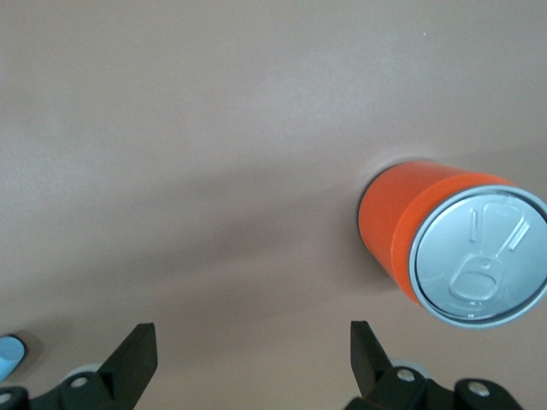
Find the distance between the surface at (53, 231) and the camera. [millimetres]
564 mm.

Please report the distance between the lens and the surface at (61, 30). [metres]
0.492 m.

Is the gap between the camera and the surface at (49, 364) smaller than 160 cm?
Yes.

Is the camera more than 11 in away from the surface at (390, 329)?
Yes.

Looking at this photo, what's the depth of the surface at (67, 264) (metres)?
0.578 m.

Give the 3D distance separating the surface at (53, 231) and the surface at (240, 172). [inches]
13.4 in.

